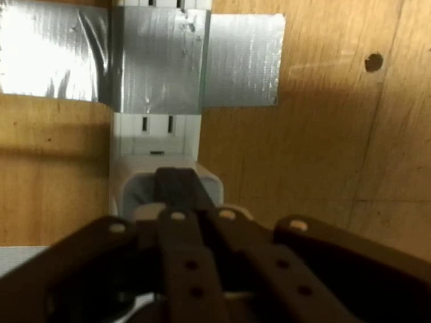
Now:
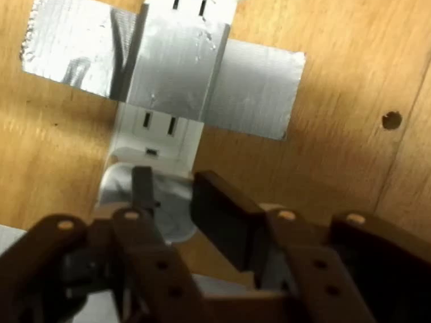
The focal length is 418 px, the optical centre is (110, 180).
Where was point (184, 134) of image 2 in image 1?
[185, 129]
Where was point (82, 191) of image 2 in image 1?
[92, 197]
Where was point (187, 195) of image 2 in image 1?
moved
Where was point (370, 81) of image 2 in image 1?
[350, 28]
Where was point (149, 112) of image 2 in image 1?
[145, 117]
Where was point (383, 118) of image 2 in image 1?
[366, 61]
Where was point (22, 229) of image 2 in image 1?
[42, 245]
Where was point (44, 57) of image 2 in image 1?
[20, 76]
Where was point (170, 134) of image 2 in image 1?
[171, 131]
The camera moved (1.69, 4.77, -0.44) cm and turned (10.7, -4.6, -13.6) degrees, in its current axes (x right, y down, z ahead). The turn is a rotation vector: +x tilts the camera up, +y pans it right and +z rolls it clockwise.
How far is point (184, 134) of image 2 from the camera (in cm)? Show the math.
Match in image 1: (185, 129)
Lens distortion: small
Without the rotation = (185, 129) rotated by (-10.7, 4.6, 13.6) degrees = (221, 230)
Disparity in y = 230 - 134 = 96 px
Pixels from centre = 230 - 180 = 50 px
Depth = (focal length · move down - pixels from centre · move ahead) / disparity = (418 · 4.77 - 50 · (-0.44)) / 96 = (1993.86 - (-22)) / 96 = 2015.86 / 96 = 21.0 cm
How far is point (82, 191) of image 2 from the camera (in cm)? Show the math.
Match in image 1: (92, 197)
Lens distortion: small
Without the rotation = (92, 197) rotated by (-10.7, 4.6, 13.6) degrees = (112, 275)
Disparity in y = 275 - 191 = 84 px
Pixels from centre = 275 - 180 = 95 px
Depth = (focal length · move down - pixels from centre · move ahead) / disparity = (418 · 4.77 - 95 · (-0.44)) / 84 = (1993.86 - (-41.8)) / 84 = 2035.66 / 84 = 24.2 cm
